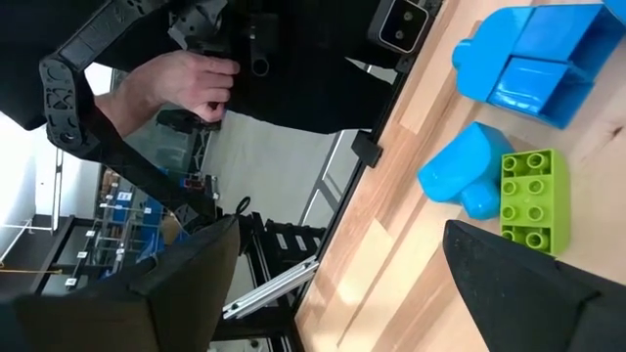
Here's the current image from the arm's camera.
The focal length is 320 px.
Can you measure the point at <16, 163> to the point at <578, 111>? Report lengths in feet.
About 20 ft.
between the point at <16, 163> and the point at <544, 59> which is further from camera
The point at <16, 163>.
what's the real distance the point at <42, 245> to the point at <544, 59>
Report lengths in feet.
About 22 ft.
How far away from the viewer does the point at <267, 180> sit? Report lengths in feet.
About 11 ft.
